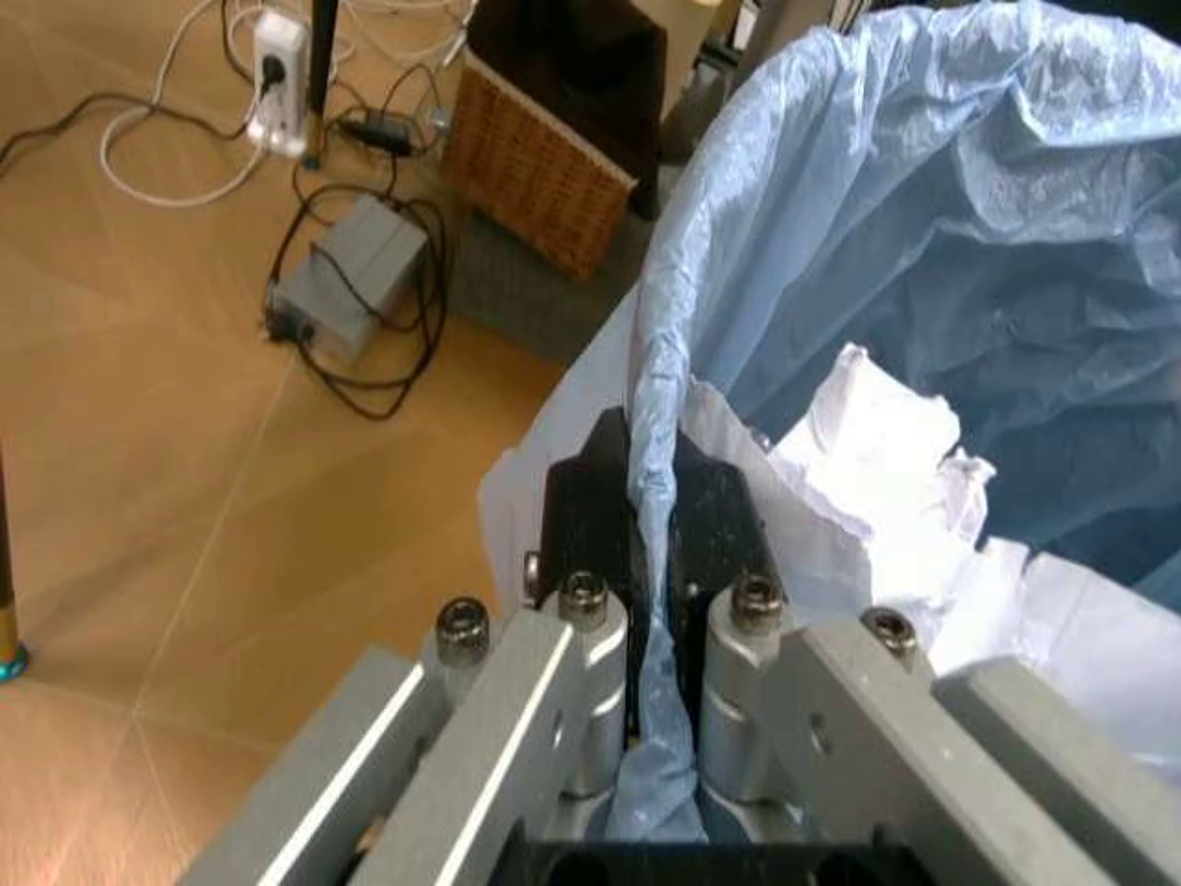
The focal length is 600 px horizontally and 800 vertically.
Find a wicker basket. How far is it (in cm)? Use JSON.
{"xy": [526, 170], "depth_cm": 94.2}
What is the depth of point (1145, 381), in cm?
16.7
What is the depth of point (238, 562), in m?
0.72
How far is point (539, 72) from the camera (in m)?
0.89
